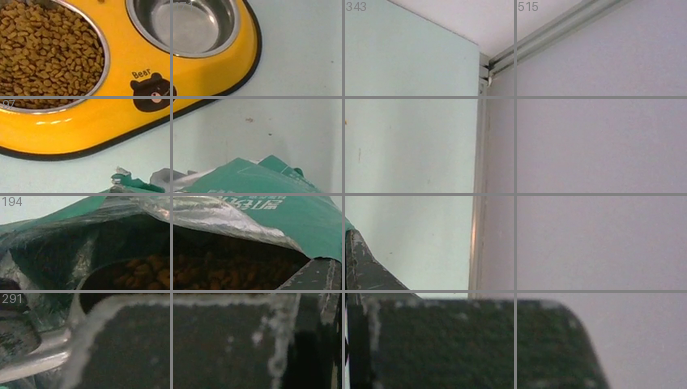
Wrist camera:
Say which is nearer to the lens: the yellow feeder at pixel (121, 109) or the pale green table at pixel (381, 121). The yellow feeder
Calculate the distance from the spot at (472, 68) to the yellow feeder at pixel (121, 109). About 63.0cm
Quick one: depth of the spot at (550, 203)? About 59.7cm
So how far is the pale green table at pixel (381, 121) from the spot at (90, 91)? About 40.8cm
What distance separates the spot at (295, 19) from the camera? About 56.2cm
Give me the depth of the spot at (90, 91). About 38.8cm
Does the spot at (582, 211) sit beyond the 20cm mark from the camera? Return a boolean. True
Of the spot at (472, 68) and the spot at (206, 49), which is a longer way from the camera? The spot at (472, 68)
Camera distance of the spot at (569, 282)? About 53.8cm
